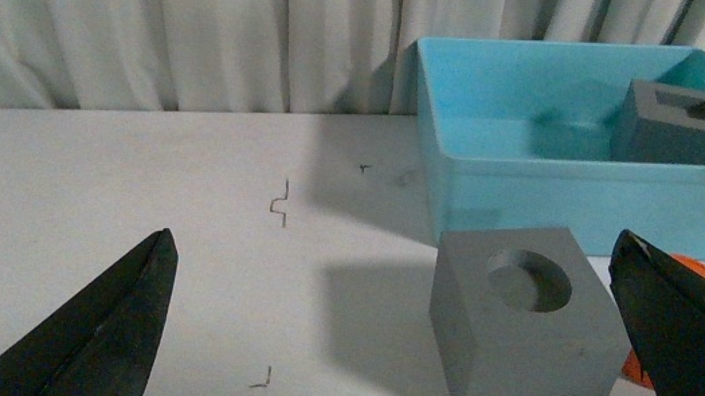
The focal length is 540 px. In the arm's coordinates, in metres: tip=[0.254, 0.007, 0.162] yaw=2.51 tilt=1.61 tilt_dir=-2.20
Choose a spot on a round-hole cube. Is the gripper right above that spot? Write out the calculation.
Round-hole cube: at (523, 337)
Spot straight below the gripper: below the picture
Gap right in the picture ≈ 0.102 m
Gap up in the picture ≈ 0.124 m
Picture right, in the arm's axes = (cos(yaw), sin(yaw)) = (cos(2.51), sin(2.51)) = (-0.807, 0.590)
Picture up, in the arm's axes = (-sin(yaw), cos(yaw)) = (-0.590, -0.807)
Move = gap right × picture right + gap up × picture up = 0.102 × (-0.807, 0.590) + 0.124 × (-0.590, -0.807) = (-0.155, -0.040) m
Goal = tip + move = (0.254, 0.007) + (-0.155, -0.040) = (0.099, -0.033) m
Distance to move = √((-0.155)² + (-0.040)²) = 0.160 m
Lined up (within 0.02 m)? 0.160 ≥ 0.02, so no
